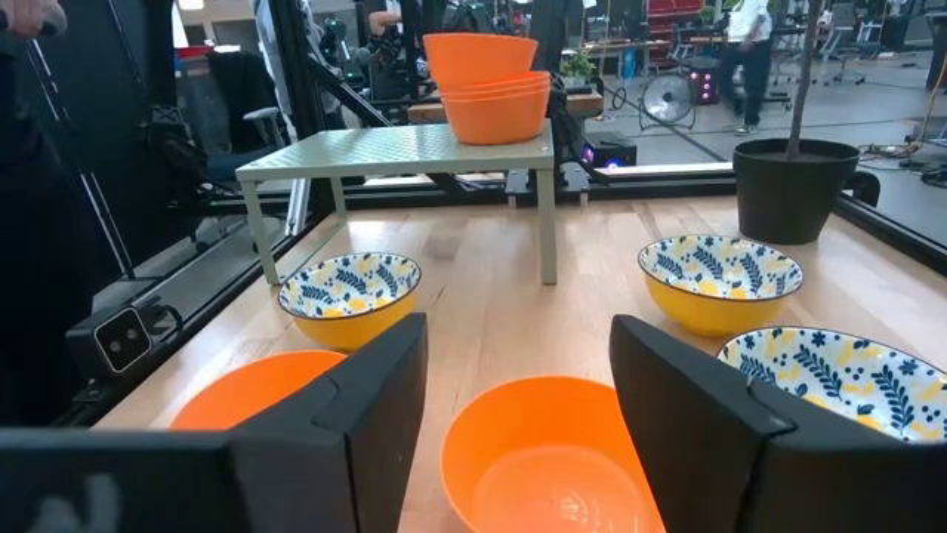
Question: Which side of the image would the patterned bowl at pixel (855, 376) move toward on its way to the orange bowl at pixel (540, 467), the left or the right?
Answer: Left

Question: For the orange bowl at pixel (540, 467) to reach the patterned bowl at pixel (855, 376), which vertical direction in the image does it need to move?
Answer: Up

